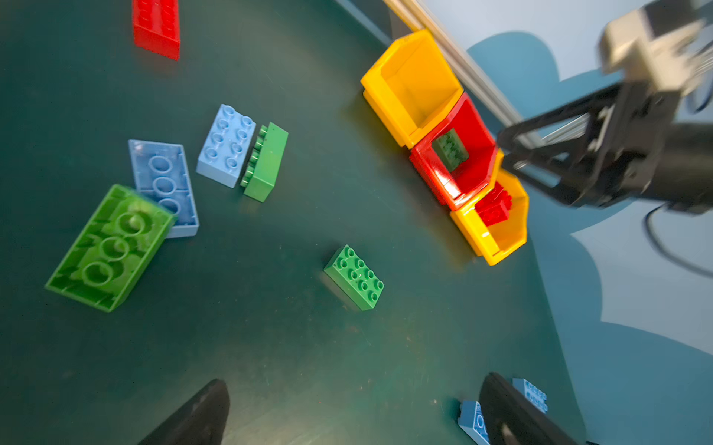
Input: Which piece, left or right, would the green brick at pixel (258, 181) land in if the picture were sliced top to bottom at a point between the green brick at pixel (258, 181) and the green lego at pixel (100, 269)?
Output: right
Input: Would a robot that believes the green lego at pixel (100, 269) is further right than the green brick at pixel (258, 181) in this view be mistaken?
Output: yes
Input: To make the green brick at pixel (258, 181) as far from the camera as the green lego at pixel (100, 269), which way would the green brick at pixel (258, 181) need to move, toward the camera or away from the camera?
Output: toward the camera
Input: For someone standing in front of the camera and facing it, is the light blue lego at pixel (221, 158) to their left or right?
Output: right
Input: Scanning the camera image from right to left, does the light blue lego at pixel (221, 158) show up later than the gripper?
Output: yes
